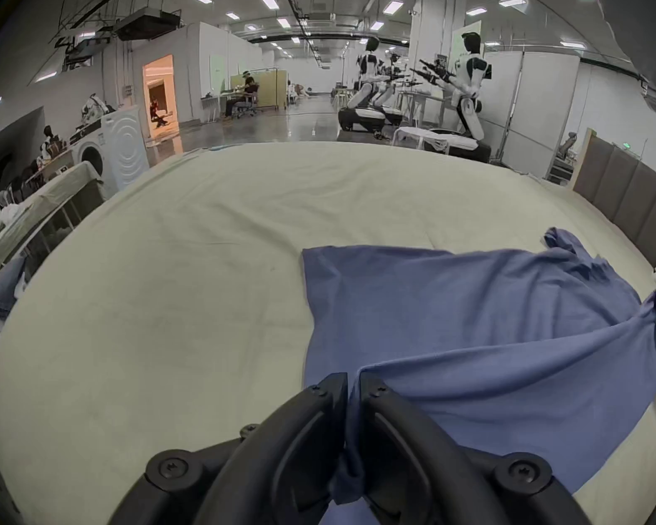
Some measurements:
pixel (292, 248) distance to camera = 29.8 cm
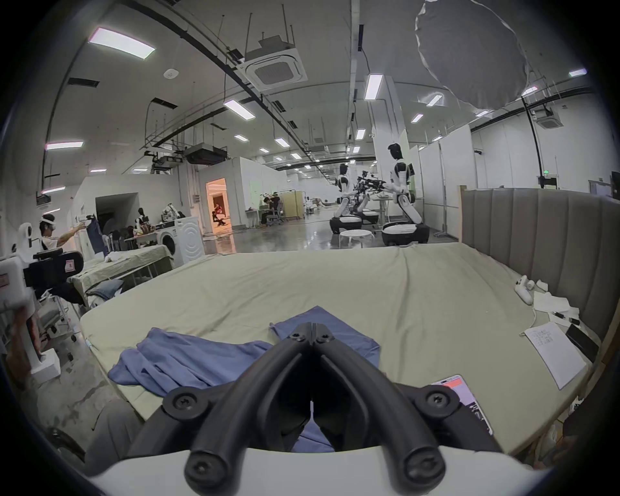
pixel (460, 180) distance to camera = 210.5 cm
